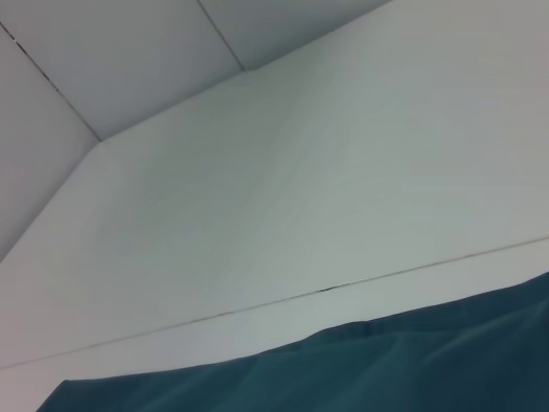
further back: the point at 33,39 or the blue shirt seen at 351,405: point at 33,39
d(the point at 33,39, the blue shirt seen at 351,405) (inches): 39.1
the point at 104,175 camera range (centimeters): 110.4
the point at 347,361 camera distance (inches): 16.7
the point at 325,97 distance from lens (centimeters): 80.0
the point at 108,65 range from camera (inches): 45.2
